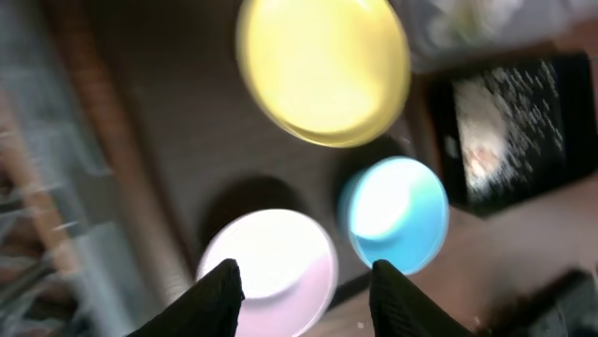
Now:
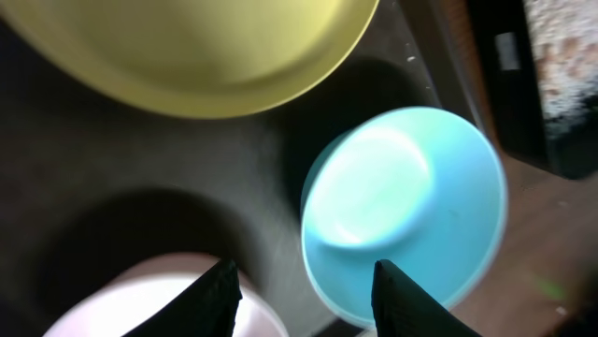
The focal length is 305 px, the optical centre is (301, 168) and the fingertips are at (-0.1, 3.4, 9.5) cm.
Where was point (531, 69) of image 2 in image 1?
[461, 157]
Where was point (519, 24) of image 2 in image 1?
[456, 134]
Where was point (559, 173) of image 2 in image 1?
[473, 213]
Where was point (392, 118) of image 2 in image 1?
[398, 162]
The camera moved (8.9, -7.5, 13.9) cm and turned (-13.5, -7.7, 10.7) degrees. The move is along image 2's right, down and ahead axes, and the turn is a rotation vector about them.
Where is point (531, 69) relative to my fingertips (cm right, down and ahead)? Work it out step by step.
Same point in image 1: (461, 157)
Lens distortion: small
With the camera's turn undone = (461, 157) rotated by (13.5, 7.7, -10.7) degrees = (515, 40)
Disparity in y = 40 − 69 = -29 px
Pixels from centre = 40 − 168 = -128 px
Depth = (focal length × move down − pixels from centre × move ahead) / disparity = (305 × (-7.5) − (-128) × 13.9) / (-29) = (-2287.5 − (-1779.2)) / (-29) = -508.3 / (-29) = 17.5 cm
Right of the camera ≈ 13.4 cm
Down from the camera ≈ -5.8 cm
Offset = (right, down, depth) − fingertips = (13.4, -5.8, 17.5) − (-0.1, 3.4, 9.5) = (13.5, -9.2, 8.0) cm
Would closing now pinch that exact spot? no
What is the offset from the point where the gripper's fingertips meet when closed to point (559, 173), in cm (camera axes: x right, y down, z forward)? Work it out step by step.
Same point in image 1: (473, 213)
Lens distortion: small
With the camera's turn undone = (473, 213) rotated by (13.5, 7.7, -10.7) degrees = (532, 102)
Disparity in y = 102 − 173 = -71 px
Pixels from centre = 102 − 168 = -66 px
Depth = (focal length × move down − pixels from centre × move ahead) / disparity = (305 × (-7.5) − (-66) × 13.9) / (-71) = (-2287.5 − (-917.4)) / (-71) = -1370.1 / (-71) = 19.3 cm
Right of the camera ≈ 16.6 cm
Down from the camera ≈ 0.3 cm
Offset = (right, down, depth) − fingertips = (16.6, 0.3, 19.3) − (-0.1, 3.4, 9.5) = (16.7, -3.1, 9.8) cm
Would closing now pinch that exact spot? no
